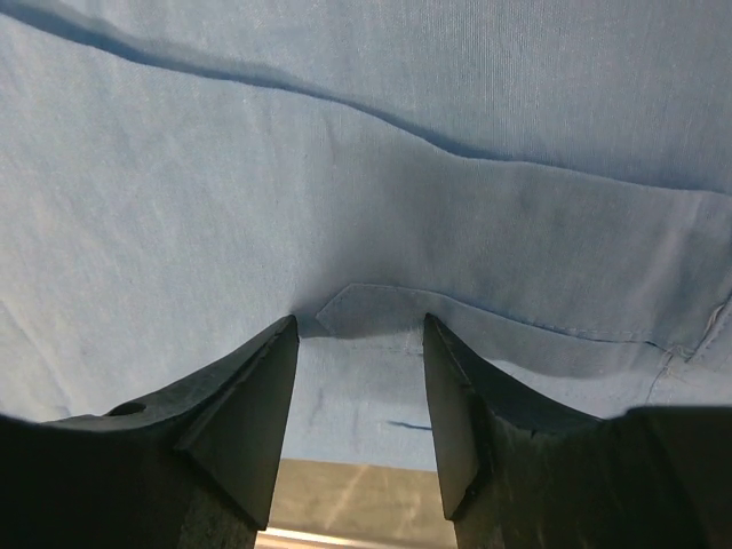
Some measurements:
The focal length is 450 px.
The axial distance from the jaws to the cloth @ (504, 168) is 1.3cm.
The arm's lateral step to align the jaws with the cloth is 3.8cm right.
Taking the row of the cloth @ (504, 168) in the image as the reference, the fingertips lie below it.
